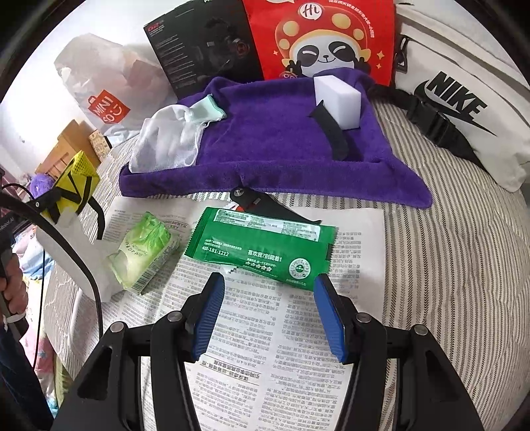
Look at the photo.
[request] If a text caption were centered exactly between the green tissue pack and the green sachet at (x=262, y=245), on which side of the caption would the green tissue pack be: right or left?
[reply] Left.
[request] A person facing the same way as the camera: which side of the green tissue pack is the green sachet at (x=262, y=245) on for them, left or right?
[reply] Right.
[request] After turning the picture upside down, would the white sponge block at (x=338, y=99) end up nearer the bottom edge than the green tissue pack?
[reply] Yes.
